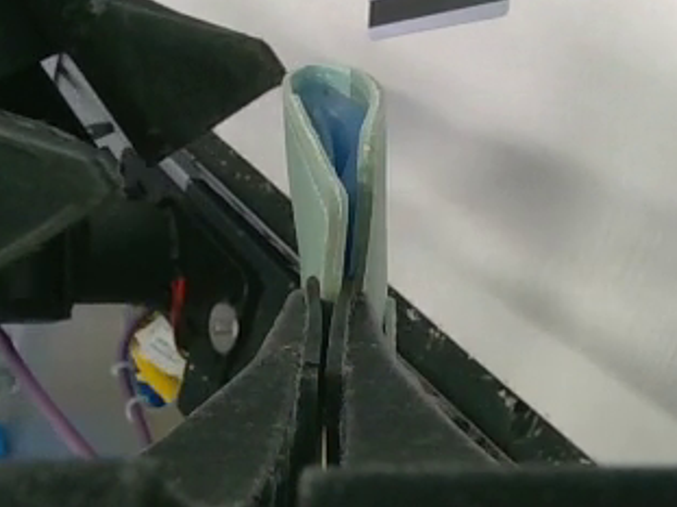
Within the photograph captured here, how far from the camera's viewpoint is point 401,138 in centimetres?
36.0

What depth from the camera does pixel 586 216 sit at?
281 millimetres

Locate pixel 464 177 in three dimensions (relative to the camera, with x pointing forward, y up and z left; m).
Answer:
(0.328, 0.030, -0.049)

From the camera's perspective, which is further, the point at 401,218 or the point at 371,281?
the point at 401,218

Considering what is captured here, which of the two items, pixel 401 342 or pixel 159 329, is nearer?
pixel 401 342

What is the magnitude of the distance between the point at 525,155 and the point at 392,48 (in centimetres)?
9.2

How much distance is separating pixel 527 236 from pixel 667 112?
0.222 ft

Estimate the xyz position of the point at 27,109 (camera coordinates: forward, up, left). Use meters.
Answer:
(0.290, 0.049, 0.105)

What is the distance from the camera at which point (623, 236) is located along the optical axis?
0.882ft

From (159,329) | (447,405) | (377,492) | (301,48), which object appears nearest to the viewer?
(377,492)

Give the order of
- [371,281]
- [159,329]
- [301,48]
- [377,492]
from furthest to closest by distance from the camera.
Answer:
[159,329] > [301,48] > [371,281] > [377,492]

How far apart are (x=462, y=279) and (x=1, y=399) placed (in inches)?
25.13

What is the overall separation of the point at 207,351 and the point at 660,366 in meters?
0.284

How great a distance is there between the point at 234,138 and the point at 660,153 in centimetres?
27.4

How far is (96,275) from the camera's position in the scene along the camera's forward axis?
0.478 metres

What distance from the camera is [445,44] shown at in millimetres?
338

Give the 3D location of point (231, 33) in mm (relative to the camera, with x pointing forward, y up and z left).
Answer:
(251, 65, 32)

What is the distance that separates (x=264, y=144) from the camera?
0.452m

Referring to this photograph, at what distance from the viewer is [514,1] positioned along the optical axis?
0.307 meters

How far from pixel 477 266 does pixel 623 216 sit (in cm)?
6.8

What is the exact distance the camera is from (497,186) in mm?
314

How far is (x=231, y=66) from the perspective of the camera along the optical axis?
255 millimetres

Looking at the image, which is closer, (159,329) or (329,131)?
(329,131)
